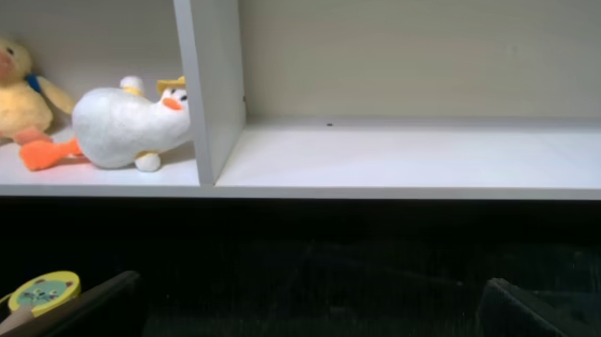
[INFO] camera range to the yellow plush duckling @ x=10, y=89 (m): 0.387
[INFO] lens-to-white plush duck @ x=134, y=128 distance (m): 0.332
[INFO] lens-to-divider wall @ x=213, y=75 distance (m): 0.324
